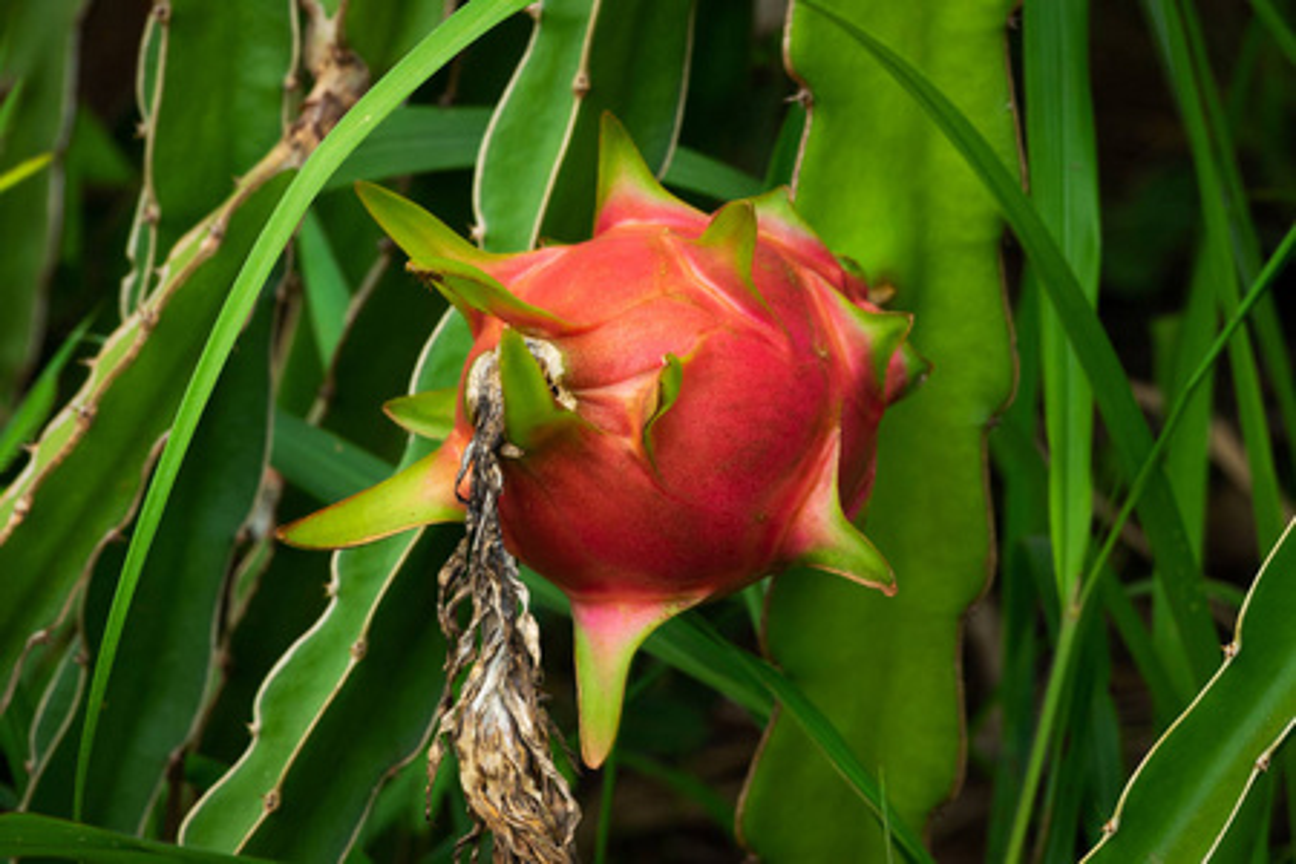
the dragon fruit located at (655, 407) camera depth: 48.5cm
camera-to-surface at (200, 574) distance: 67.8cm
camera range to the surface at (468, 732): 49.0cm
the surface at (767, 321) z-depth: 51.1cm
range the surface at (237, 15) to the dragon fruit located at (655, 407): 29.3cm
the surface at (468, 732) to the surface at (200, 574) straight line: 21.0cm
